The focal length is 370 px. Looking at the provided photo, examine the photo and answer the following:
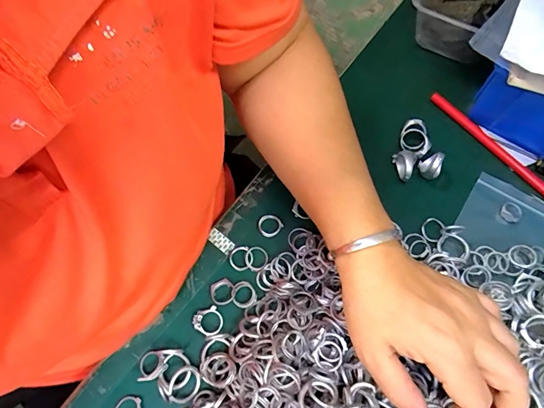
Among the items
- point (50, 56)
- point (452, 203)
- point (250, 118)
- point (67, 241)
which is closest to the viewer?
point (50, 56)

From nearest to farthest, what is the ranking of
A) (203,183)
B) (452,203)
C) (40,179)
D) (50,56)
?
(50,56) < (40,179) < (203,183) < (452,203)

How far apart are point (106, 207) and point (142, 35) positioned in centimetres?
9.5

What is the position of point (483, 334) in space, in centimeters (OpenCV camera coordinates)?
(12.9, 7.9, 22.9)

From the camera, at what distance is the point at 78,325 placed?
22.9cm

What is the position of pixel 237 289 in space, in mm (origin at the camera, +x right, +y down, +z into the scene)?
(-31, 75, 332)

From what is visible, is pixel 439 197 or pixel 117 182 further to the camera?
pixel 439 197

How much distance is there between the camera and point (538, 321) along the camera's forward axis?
28.7cm

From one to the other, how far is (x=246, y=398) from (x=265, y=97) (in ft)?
0.745

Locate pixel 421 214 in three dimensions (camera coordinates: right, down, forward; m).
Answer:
(0.141, 0.010, 0.355)

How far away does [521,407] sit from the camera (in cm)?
21.8

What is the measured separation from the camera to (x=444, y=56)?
41.7cm

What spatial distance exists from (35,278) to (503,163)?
40.2cm

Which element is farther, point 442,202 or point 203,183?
point 442,202

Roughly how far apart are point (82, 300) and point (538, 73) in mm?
359

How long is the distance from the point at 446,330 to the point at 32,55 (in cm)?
24.6

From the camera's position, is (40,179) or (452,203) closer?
(40,179)

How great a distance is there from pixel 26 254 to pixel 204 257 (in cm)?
17.0

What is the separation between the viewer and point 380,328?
0.756 ft

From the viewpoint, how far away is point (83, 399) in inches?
12.02

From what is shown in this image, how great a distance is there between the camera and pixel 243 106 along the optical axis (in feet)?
0.998

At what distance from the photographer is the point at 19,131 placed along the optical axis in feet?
0.470

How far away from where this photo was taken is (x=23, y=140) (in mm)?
144
